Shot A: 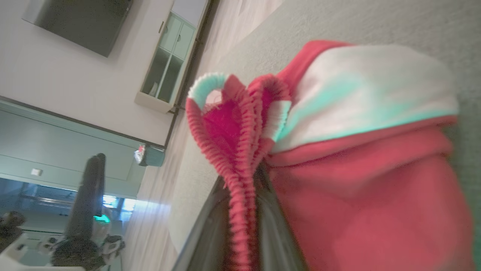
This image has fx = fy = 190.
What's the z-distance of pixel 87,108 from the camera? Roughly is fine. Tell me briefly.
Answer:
Estimated at 1.9 m.
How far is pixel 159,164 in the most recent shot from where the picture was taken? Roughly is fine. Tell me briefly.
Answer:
Maybe 2.1 m.
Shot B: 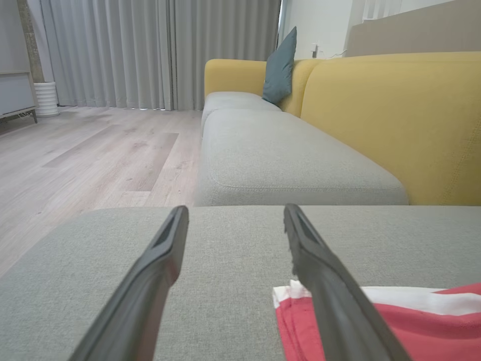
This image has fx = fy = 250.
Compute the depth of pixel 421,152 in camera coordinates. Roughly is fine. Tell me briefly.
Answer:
I'd say 0.7 m.
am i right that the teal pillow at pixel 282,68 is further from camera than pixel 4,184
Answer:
Yes.
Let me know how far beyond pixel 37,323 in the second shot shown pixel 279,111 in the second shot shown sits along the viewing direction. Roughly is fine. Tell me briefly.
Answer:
by 1.4 m
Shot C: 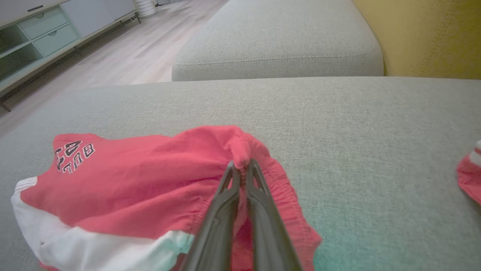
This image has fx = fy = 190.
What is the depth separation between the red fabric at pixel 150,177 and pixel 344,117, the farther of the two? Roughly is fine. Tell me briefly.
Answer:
About 0.1 m further away.
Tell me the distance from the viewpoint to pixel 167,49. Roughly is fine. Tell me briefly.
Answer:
1.6 m, roughly.
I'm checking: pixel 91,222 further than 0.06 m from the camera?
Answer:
Yes.
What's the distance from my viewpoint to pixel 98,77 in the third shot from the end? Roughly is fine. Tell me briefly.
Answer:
I'd say 1.9 m.
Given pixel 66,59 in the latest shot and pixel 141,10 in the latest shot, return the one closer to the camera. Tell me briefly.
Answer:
It's pixel 66,59 in the latest shot.
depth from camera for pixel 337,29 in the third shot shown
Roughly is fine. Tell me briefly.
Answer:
Somewhere near 0.4 m.
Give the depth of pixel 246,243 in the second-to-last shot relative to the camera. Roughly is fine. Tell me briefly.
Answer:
Roughly 0.3 m.
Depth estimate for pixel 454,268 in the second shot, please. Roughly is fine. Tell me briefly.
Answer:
Roughly 0.3 m from the viewpoint.
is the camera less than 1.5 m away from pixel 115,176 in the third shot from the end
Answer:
No.
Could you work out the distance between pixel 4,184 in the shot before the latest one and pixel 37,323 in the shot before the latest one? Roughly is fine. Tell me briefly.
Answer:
Approximately 1.4 m.
